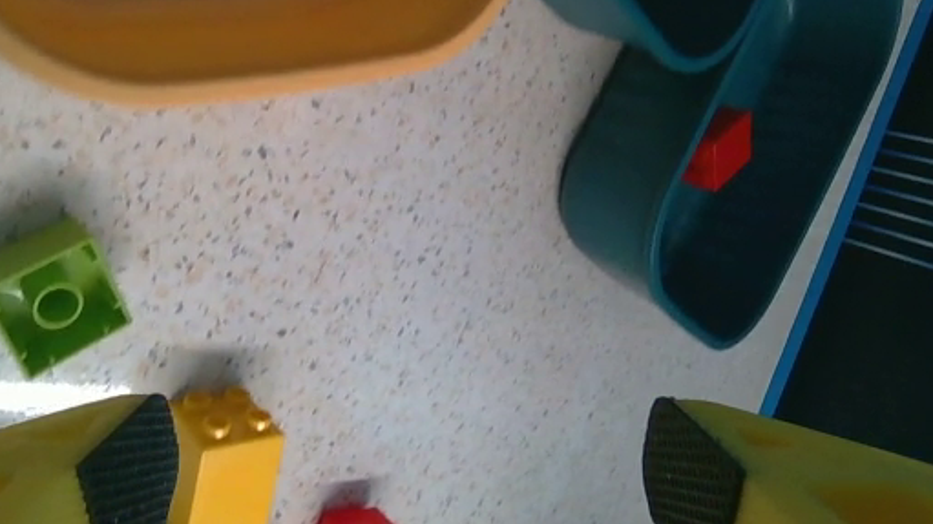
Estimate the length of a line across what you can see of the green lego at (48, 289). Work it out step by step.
Physical span ≈ 3.5 cm
Edge pixels: (21, 241), (81, 347)
Span in the image = sqrt((81 - 21)^2 + (347 - 241)^2) = 122 px
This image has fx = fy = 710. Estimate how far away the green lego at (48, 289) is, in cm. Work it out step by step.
Distance = focal length * physical span / span in the image = 710 * 3.5 / 122 = 20.4 cm
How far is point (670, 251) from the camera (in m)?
0.440
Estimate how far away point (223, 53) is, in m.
0.186
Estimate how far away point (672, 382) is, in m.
0.510
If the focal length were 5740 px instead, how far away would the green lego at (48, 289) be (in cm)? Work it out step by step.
Distance = focal length * physical span / span in the image = 5740 * 3.5 / 122 = 164.7 cm
